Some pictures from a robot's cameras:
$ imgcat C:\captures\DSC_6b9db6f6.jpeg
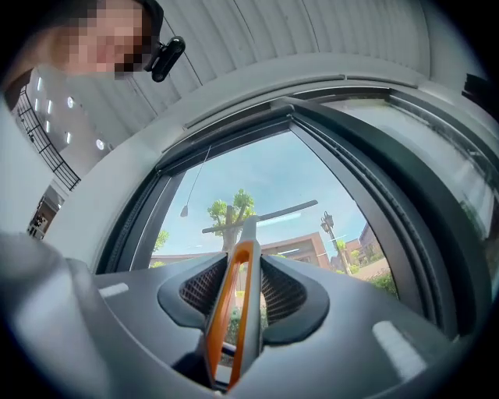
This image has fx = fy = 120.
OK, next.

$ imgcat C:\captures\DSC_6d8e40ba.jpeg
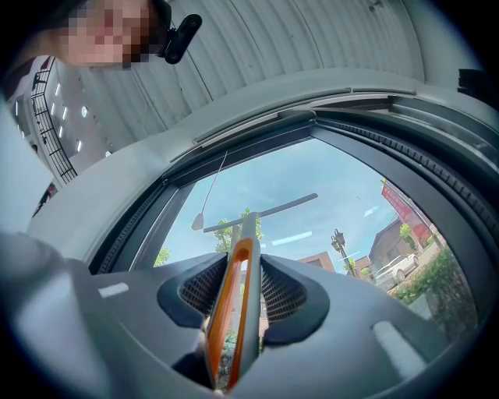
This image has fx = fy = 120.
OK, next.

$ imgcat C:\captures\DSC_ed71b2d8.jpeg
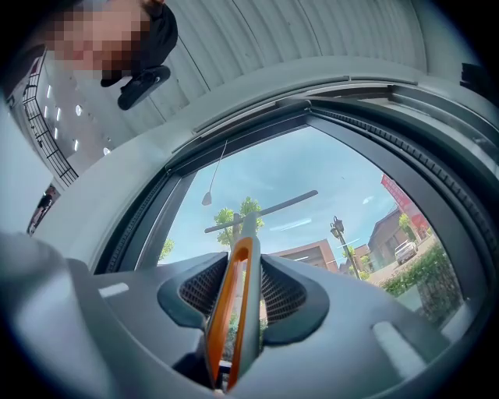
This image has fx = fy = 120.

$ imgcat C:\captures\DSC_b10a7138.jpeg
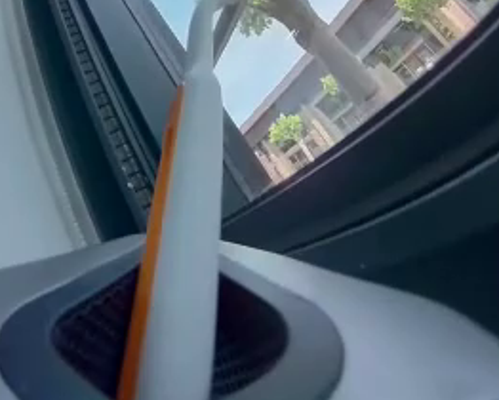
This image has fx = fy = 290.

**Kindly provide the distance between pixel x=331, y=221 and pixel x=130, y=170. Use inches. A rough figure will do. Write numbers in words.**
Seven inches.

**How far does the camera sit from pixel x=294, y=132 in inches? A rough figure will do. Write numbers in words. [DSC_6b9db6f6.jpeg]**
Eighteen inches.

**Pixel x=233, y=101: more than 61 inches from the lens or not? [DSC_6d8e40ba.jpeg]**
No.

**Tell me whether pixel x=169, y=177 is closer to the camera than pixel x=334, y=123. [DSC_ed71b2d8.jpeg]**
No.

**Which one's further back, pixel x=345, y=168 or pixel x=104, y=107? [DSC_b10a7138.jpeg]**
Pixel x=104, y=107.

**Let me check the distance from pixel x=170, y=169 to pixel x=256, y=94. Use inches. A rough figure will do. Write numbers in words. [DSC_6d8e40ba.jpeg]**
Forty-two inches.

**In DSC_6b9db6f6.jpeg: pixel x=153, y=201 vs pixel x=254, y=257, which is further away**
Pixel x=153, y=201.

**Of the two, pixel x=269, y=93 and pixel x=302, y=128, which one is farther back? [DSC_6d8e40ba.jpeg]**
Pixel x=269, y=93.

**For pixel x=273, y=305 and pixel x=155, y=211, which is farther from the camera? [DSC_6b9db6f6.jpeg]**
Pixel x=155, y=211.

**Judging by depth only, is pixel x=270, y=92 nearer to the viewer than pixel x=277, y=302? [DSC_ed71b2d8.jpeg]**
No.

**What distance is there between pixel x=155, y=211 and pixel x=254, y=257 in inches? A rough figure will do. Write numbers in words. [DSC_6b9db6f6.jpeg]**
Twenty-six inches.

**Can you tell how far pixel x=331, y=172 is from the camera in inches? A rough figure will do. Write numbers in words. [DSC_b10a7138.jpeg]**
Five inches.

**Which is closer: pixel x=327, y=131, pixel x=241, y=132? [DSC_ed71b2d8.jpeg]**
Pixel x=327, y=131.

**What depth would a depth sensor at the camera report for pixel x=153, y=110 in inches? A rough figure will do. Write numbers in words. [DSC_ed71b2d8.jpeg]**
Forty-three inches.

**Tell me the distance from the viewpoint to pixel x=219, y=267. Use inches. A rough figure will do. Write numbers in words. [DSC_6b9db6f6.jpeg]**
Three inches.

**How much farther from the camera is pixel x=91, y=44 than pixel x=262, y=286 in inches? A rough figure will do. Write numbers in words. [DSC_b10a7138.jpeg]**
Six inches.

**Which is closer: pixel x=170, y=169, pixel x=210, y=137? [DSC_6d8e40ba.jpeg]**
Pixel x=170, y=169.

